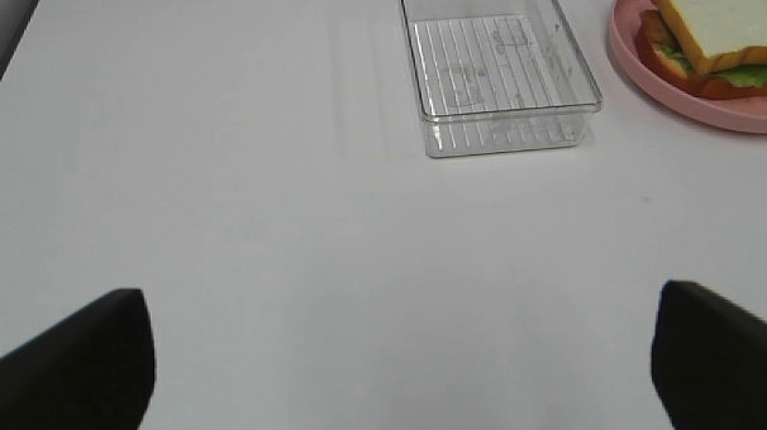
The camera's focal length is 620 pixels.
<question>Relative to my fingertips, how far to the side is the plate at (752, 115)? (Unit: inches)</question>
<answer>10.6 inches to the right</answer>
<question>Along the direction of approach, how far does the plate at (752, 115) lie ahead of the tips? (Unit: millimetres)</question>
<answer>354 millimetres</answer>
